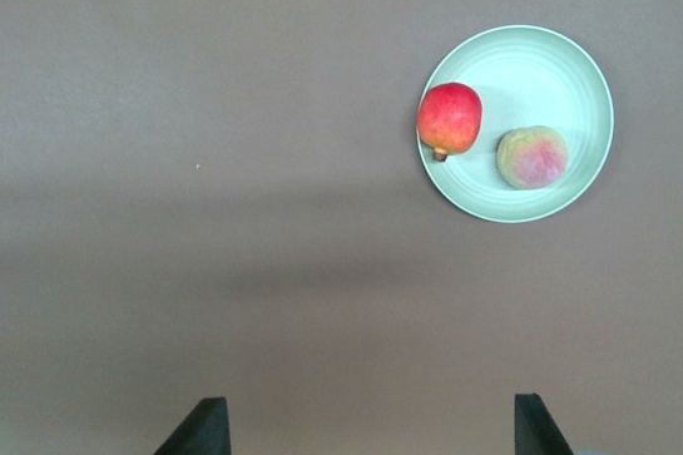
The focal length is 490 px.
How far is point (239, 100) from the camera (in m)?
0.606
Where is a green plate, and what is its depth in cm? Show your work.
Pixel: (533, 77)
Edge pixels: (504, 222), (529, 26)
Apparent size = √((529 − 504)² + (222 − 26)²) = 198 px
Actual size ≈ 22.8 cm
Depth = focal length × actual size / apparent size = 490 × 22.8 / 198 = 56.4 cm
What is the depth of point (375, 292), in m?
0.646
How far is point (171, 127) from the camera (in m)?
0.620
